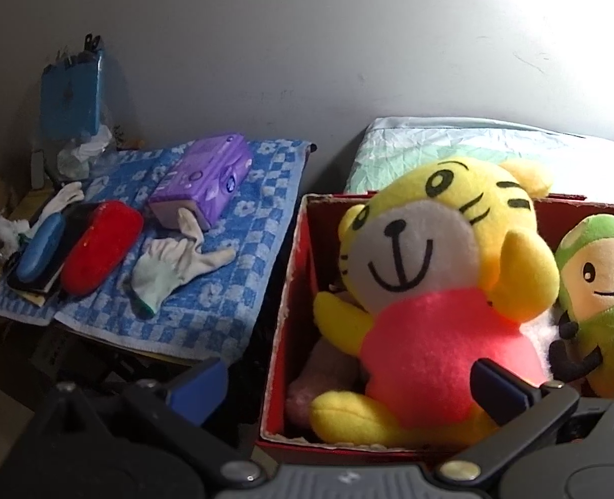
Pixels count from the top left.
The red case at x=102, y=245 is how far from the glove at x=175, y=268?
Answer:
approximately 4.8 in
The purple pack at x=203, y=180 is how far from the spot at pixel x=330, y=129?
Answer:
approximately 11.6 in
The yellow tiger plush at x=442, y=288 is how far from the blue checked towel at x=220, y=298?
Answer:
approximately 11.8 in
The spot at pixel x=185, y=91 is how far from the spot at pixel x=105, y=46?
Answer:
approximately 9.2 in
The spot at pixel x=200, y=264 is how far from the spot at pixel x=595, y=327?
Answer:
approximately 15.5 in
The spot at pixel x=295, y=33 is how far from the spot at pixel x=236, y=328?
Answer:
approximately 18.7 in
